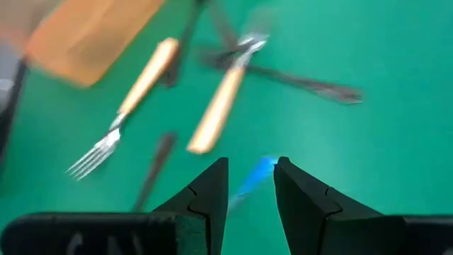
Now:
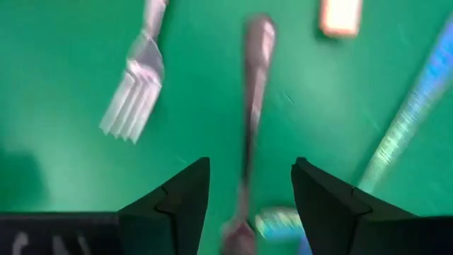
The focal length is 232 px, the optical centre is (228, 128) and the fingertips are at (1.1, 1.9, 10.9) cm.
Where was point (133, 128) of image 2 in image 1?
[85, 175]
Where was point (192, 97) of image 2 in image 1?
[122, 167]
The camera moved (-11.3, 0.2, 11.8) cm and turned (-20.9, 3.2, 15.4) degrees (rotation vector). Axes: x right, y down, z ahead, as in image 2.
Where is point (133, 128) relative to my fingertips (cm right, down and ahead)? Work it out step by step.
Match in image 1: (85, 175)
Lens distortion: small
Corrected for the turn = (85, 175) rotated by (20.9, -3.2, -15.4) degrees = (79, 129)
Disparity in x = 79 - 133 = -54 px
Pixels from centre = 79 - 228 = -149 px
Depth = (focal length × move right - pixels from centre × move ahead) / disparity = (232 × (-11.3) - (-149) × 11.8) / (-54) = (-2621.6 - (-1758.2)) / (-54) = -863.4 / (-54) = 16.0 cm
Right of the camera = (x - centre x) × depth / focal length = (133 - 228) × 16.0 / 232 = -6.6 cm
Down from the camera = (y - centre y) × depth / focal length = (128 - 128) × 16.0 / 232 = 0.0 cm
Offset = (right, down, depth) - fingertips = (-6.6, 0.0, 16.0) - (1.1, 1.9, 10.9) = (-7.7, -1.9, 5.1) cm
Between the fingers? no
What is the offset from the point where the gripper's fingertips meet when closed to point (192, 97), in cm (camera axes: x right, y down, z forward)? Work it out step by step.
Match in image 1: (122, 167)
Lens distortion: small
Corrected for the turn = (122, 167) rotated by (20.9, -3.2, -15.4) degrees = (111, 111)
Disparity in x = 111 - 192 = -81 px
Pixels from centre = 111 - 228 = -117 px
Depth = (focal length × move right - pixels from centre × move ahead) / disparity = (232 × (-11.3) - (-117) × 11.8) / (-81) = (-2621.6 - (-1380.6)) / (-81) = -1241 / (-81) = 15.3 cm
Right of the camera = (x - centre x) × depth / focal length = (192 - 228) × 15.3 / 232 = -2.4 cm
Down from the camera = (y - centre y) × depth / focal length = (97 - 128) × 15.3 / 232 = -2.0 cm
Offset = (right, down, depth) - fingertips = (-2.4, -2.0, 15.3) - (1.1, 1.9, 10.9) = (-3.5, -3.9, 4.4) cm
Between the fingers? no
